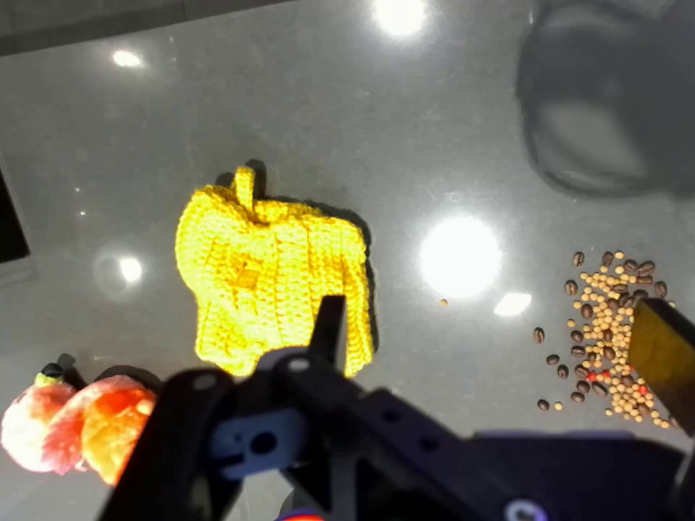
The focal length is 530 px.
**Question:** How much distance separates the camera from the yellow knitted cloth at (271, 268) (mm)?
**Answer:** 445 mm

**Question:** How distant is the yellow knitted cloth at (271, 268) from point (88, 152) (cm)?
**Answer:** 23.1 cm

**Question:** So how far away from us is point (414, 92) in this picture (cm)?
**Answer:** 41.1 cm

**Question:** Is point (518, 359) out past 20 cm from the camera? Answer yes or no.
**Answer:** yes

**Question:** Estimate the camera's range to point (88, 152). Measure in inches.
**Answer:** 21.0 in

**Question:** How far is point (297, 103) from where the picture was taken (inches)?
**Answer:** 17.6 in

